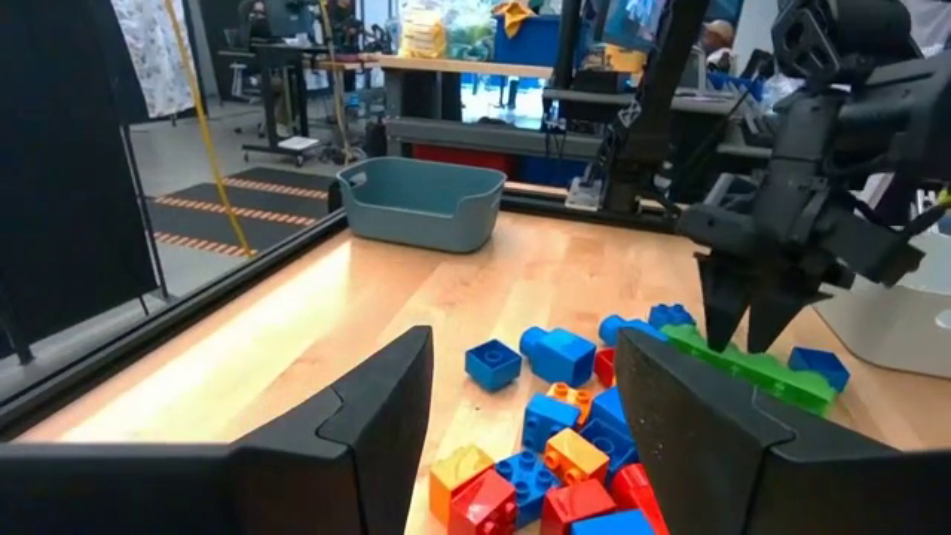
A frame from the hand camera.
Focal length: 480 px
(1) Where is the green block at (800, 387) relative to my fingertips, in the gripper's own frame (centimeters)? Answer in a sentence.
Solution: In the gripper frame, the offset from the fingertips to the green block at (800, 387) is 22.2 cm right, 14.1 cm down and 20.2 cm forward.
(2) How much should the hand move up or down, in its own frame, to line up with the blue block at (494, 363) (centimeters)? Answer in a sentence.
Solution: The up/down move of the end effector in its own frame that lines it up with the blue block at (494, 363) is 12.9 cm down.
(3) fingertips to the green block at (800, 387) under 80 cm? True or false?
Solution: True.
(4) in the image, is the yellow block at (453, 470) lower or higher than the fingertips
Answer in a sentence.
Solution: In the image, the yellow block at (453, 470) appears lower than the fingertips.
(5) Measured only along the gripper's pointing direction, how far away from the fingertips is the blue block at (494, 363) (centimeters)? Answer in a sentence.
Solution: Moving straight along its axis, the tool tip reaches the level of the blue block at (494, 363) after 21.6 cm.
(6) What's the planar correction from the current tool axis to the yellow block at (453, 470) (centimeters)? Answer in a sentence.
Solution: The in-plane displacement from the gripper axis to the yellow block at (453, 470) amounts to 2.4 cm left and 13.0 cm down.
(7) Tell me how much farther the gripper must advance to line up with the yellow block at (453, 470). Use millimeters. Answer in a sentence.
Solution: Along the tool axis, the yellow block at (453, 470) sits beyond the tool tip by 107 mm.
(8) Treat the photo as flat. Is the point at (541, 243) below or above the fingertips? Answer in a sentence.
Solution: In the photo, the point at (541, 243) is above the fingertips.
